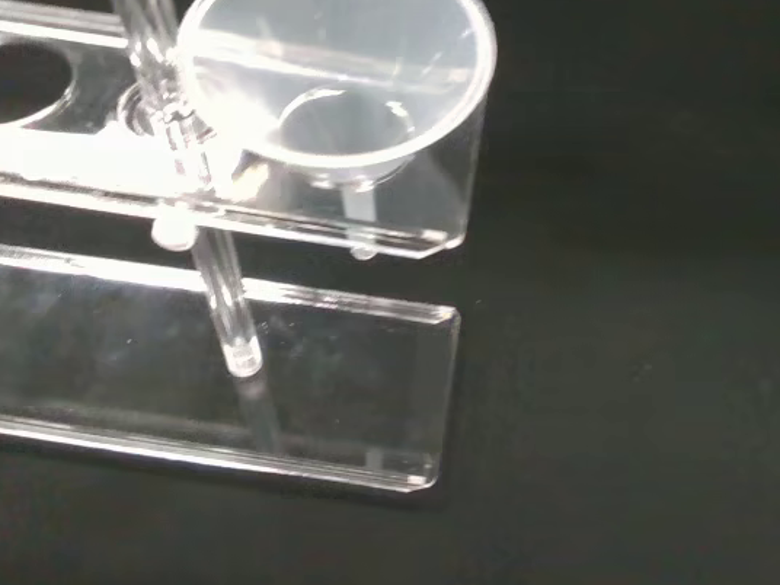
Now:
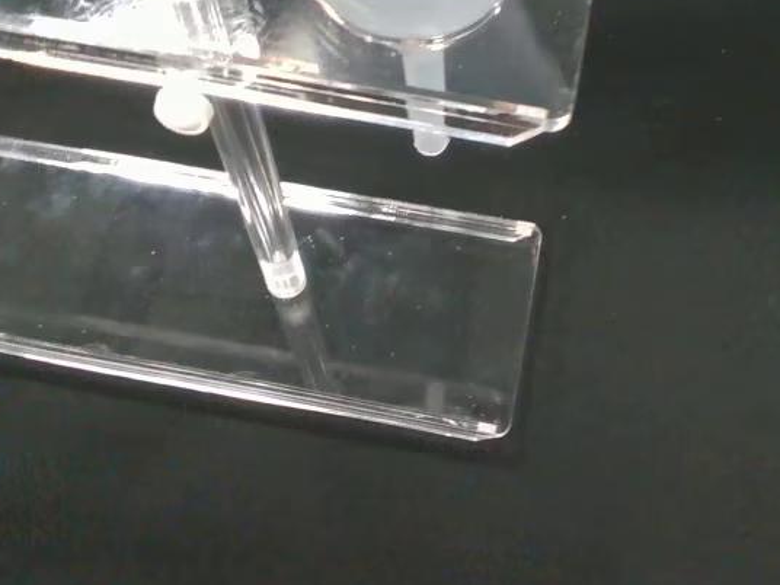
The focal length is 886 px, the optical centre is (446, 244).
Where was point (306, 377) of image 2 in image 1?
[262, 446]
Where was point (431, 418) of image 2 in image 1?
[370, 474]
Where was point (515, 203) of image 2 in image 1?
[438, 289]
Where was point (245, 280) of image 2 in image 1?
[208, 362]
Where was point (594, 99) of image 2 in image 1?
[496, 203]
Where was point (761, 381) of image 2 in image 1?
[639, 434]
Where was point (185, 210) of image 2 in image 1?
[155, 304]
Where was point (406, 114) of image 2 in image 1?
[346, 236]
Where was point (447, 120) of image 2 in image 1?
[375, 241]
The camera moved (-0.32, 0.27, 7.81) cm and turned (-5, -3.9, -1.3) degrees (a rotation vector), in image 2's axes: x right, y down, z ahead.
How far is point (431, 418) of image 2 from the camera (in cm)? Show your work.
In image 1: (370, 474)
Lens distortion: small
Corrected for the turn = (370, 474) rotated by (5, 3.9, 1.3) degrees = (427, 391)
Shift in y = 391 − 418 = -27 px
Pixels from centre = 391 − 244 = 147 px
Depth = (focal length × move down − pixels from centre × move ahead) ÷ shift = (886 × 0.27 − 147 × 7.81) ÷ (-27) = (239.22 − 1148.07) ÷ (-27) = -908.85 ÷ (-27) = 33.7 cm
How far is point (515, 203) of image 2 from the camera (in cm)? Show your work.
In image 1: (438, 289)
Lens distortion: small
Corrected for the turn = (438, 289) rotated by (5, 3.9, 1.3) degrees = (498, 212)
Shift in x = 498 − 515 = -17 px
Pixels from centre = 498 − 446 = 52 px
Depth = (focal length × move right − pixels from centre × move ahead) ÷ shift = (886 × (-0.32) − 52 × 7.81) ÷ (-17) = (-283.52 − 406.12) ÷ (-17) = -689.64 ÷ (-17) = 40.6 cm
